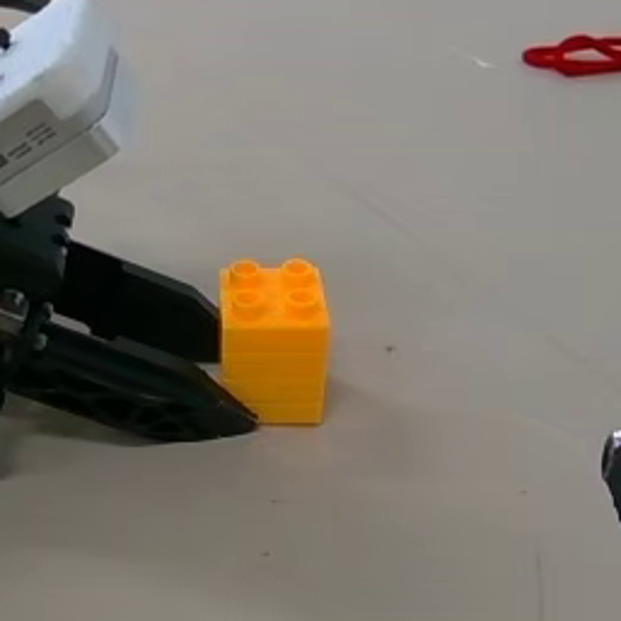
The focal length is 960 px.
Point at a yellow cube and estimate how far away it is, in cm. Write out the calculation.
Position in the image: (276, 341)
Endpoints: (275, 264), (275, 424)
Span in pixels = 424 - 264 = 160 px
Physical span ~ 5.0 cm
Distance = focal length * physical span / span in pixels = 960 * 5.0 / 160 = 30.0 cm
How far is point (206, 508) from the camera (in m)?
0.261
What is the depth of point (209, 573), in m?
0.243
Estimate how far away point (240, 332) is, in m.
0.274
